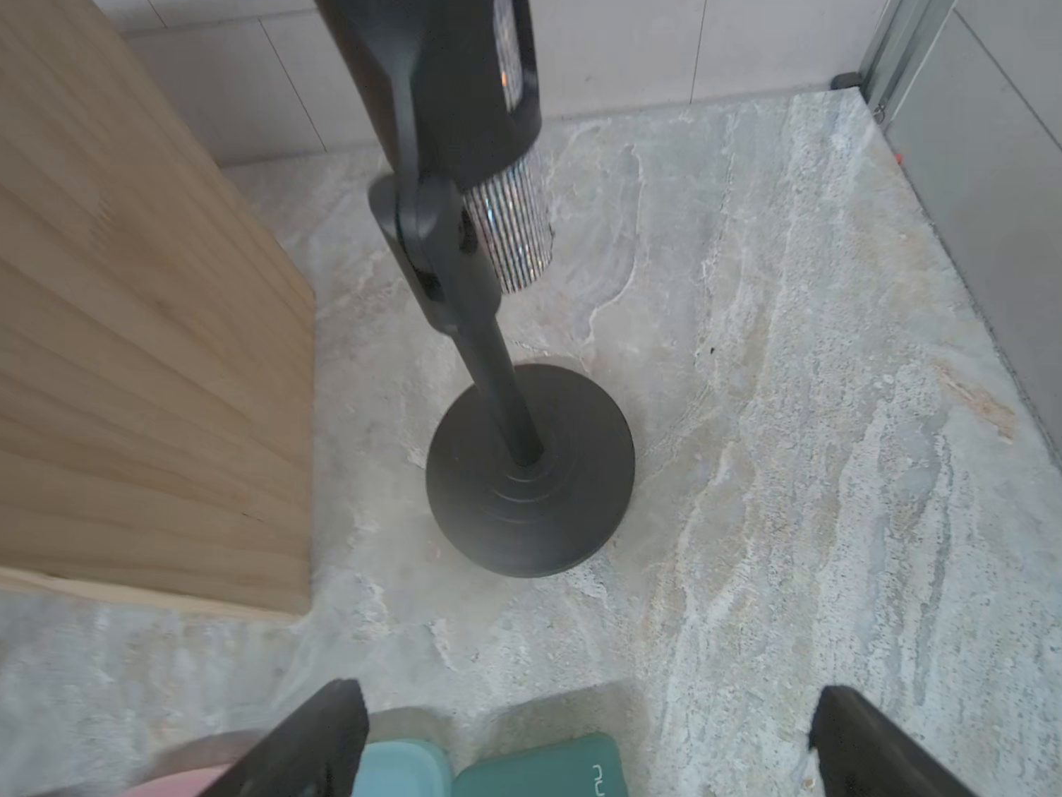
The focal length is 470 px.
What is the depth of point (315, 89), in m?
0.343
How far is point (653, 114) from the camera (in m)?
0.378
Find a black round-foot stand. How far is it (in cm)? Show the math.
Position in the image: (529, 518)
Edge pixels: (435, 516), (628, 428)
Size in the image = √((628 - 435)² + (516 - 428)²) = 212 px
Actual size ≈ 11.1 cm
Distance = focal length · actual size / size in the image = 470 · 11.1 / 212 = 24.6 cm
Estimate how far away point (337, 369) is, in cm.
29.8
